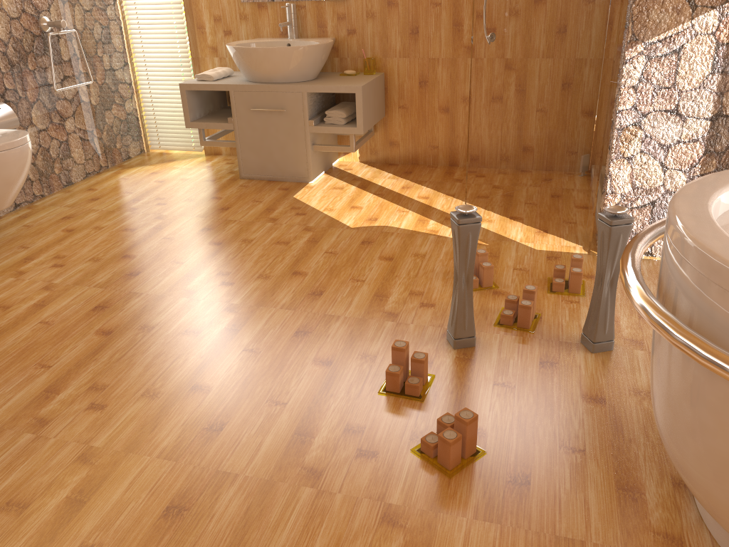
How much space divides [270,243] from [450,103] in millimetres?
1589

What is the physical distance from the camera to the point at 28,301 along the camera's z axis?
2.50m

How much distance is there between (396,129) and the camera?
13.2 ft

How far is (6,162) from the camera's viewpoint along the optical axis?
9.17ft

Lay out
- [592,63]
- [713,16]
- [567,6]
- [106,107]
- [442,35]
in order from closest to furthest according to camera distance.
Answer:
[713,16] < [567,6] < [592,63] < [442,35] < [106,107]

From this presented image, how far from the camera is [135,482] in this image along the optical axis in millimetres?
1587

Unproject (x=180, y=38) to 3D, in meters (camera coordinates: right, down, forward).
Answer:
(-1.21, -1.54, 4.15)

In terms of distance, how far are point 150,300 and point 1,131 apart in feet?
4.16

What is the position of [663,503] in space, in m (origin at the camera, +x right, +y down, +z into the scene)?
(0.70, 0.54, 1.47)

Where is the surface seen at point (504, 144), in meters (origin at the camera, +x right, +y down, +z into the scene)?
(0.73, -0.67, 3.29)

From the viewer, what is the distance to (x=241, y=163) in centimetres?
387

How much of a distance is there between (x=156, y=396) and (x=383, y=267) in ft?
3.69

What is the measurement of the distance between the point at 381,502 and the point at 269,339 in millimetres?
841

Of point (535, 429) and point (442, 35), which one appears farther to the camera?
point (442, 35)

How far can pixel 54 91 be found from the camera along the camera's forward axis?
367 centimetres

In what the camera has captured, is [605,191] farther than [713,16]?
Yes

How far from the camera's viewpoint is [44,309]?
2.44 metres

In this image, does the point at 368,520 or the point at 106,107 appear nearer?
the point at 368,520

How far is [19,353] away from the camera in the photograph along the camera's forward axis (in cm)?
216

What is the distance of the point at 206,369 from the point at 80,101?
8.56 feet

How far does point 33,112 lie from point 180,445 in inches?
104

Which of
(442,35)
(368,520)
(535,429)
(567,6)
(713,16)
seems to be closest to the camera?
(368,520)

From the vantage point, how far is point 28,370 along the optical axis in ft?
6.77
